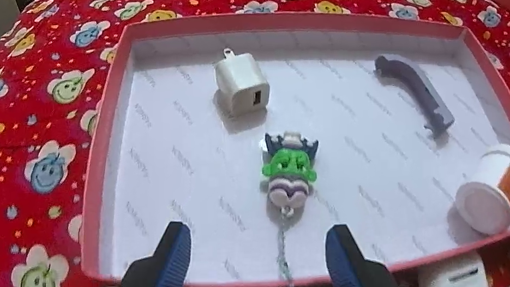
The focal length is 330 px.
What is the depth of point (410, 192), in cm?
18.8
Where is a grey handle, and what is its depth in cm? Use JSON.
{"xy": [414, 93], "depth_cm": 22.8}
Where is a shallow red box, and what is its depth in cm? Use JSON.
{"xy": [95, 149], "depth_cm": 16.4}
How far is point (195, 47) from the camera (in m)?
0.236
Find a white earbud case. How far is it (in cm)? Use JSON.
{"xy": [455, 283], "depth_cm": 14.2}
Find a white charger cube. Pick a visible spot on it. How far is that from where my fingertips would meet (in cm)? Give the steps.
Where the fingertips would meet: at (254, 232), depth ≈ 13.1 cm
White charger cube: at (241, 92), depth ≈ 19.6 cm
Forward = object depth − fingertip depth = 19.6 − 13.1 = 6.5 cm
Right of the fingertips ≈ -0.8 cm
Down from the fingertips ≈ -6.6 cm
Total distance = √(forward² + right² + down²) = √(6.5² + (-0.8)² + (-6.6)²) = 9.3 cm
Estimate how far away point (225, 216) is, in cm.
17.8
